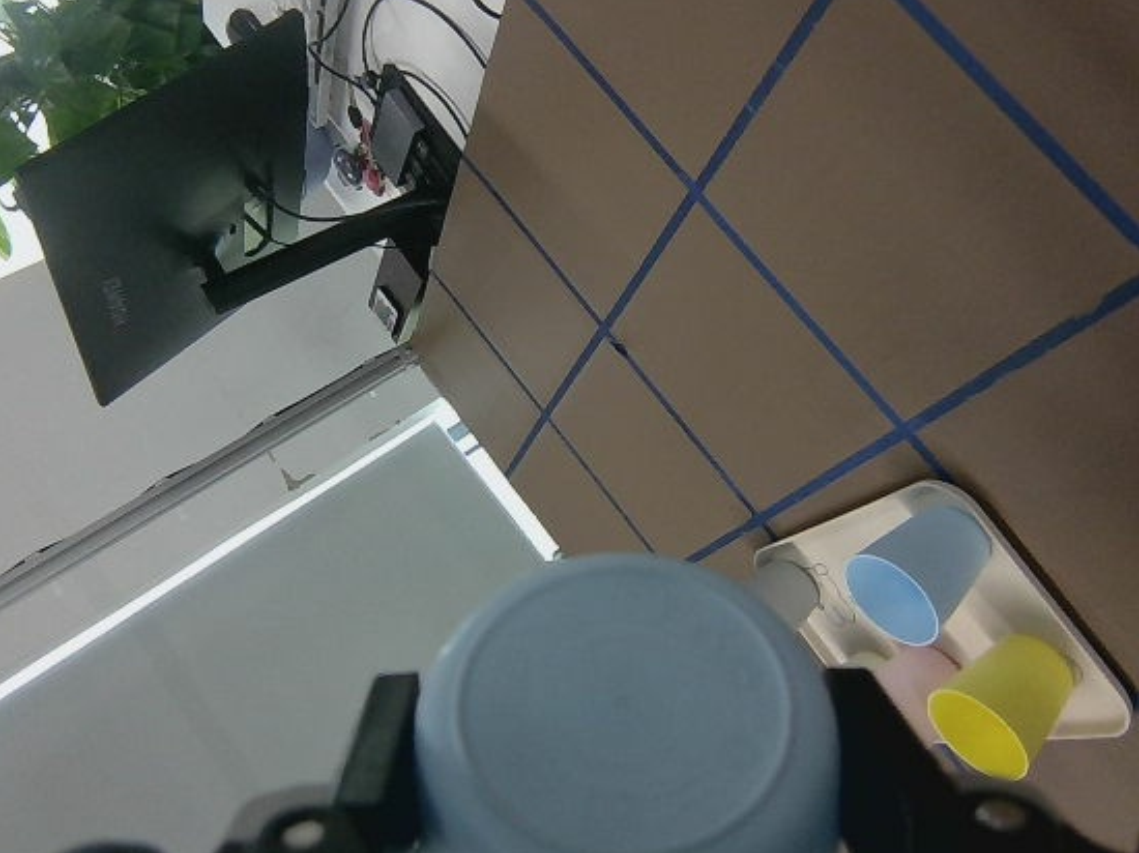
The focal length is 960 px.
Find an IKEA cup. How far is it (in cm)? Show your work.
Pixel: (910, 580)
Edge pixels: (876, 624), (952, 508)
Size in the image = √((952 − 876)² + (624 − 508)²) = 139 px
Actual size ≈ 10.1 cm
Depth = focal length × actual size ÷ size in the image = 960 × 10.1 ÷ 139 = 69.8 cm
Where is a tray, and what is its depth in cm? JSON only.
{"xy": [1007, 601], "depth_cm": 70.3}
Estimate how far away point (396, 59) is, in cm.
114.8
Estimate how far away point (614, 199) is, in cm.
83.1
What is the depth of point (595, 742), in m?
0.121
